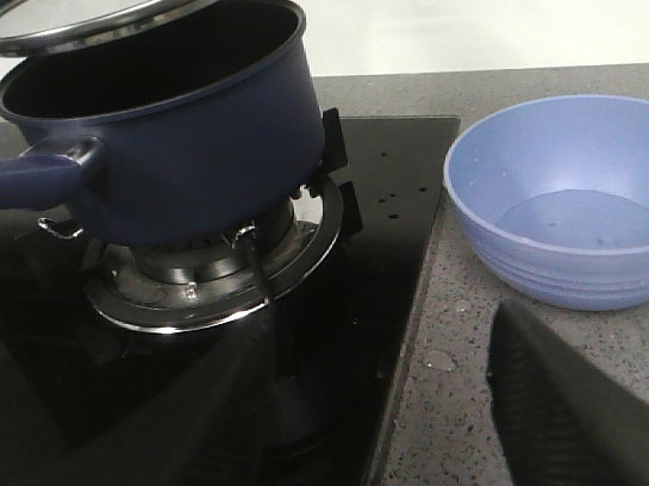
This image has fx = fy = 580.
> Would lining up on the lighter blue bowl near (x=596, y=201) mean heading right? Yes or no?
Yes.
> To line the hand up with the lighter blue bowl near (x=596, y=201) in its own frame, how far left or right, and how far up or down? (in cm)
Move 14 centimeters right and 7 centimeters down.
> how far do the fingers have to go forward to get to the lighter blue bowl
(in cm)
25 centimeters more.
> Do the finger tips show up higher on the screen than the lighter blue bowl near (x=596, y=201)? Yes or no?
No.
